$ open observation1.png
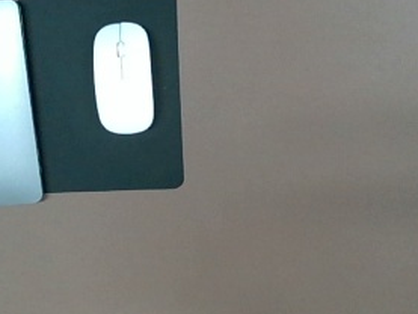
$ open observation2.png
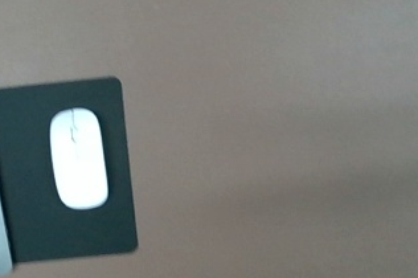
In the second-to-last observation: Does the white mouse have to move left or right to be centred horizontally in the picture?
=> right
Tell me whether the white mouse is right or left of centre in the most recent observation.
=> left
